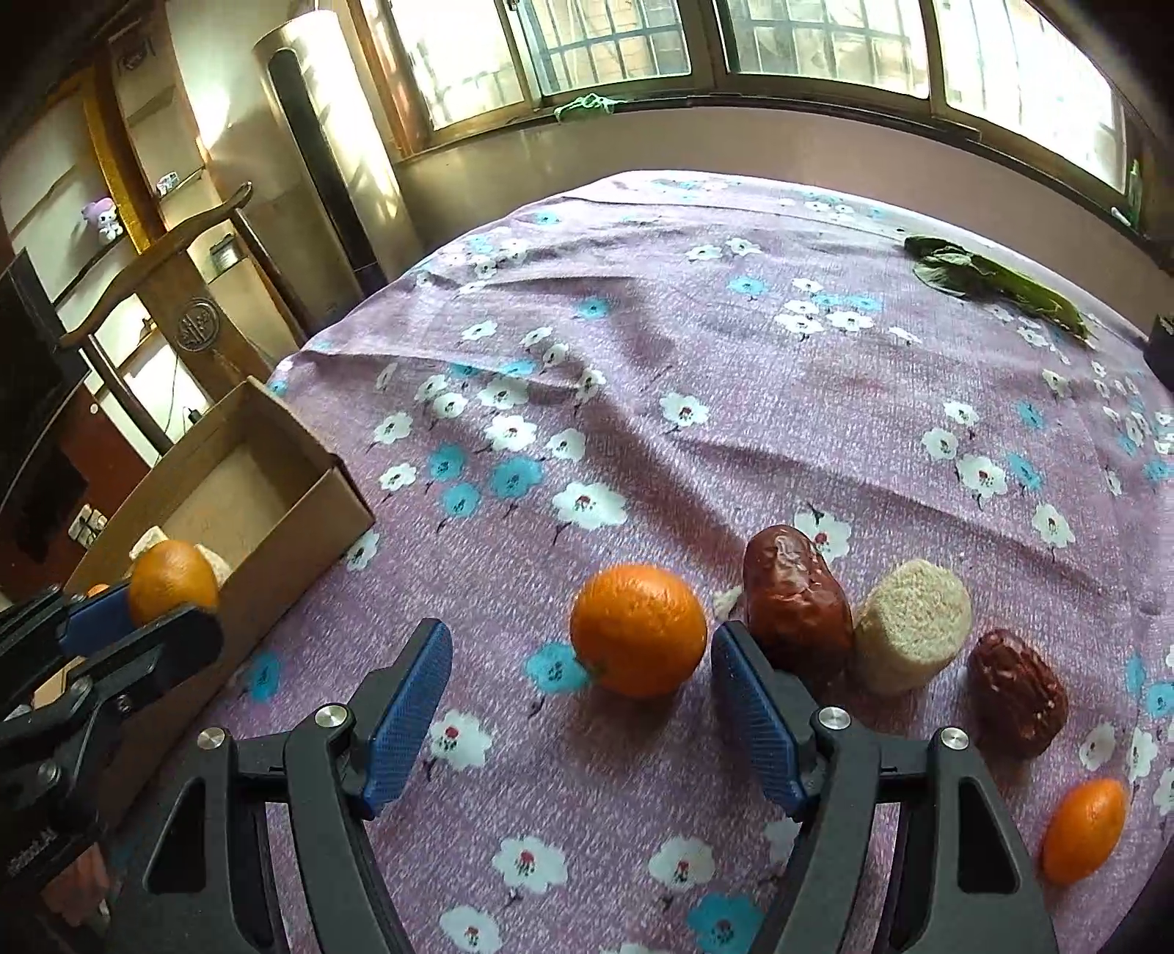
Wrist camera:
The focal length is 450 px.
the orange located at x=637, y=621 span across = 3.5 centimeters
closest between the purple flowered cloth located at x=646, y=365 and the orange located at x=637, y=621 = The orange
